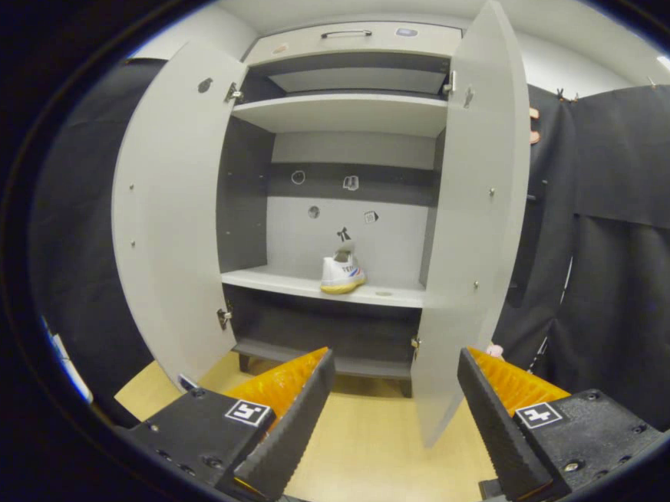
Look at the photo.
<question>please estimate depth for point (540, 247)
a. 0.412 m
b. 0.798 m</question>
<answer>b</answer>
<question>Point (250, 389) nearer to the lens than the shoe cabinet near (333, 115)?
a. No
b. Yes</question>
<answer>b</answer>
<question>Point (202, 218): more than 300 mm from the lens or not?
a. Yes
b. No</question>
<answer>a</answer>
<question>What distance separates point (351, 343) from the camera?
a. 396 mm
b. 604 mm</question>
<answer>b</answer>
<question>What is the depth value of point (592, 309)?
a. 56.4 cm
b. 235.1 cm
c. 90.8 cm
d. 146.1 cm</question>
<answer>a</answer>
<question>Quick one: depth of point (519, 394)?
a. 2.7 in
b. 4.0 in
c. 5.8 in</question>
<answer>a</answer>
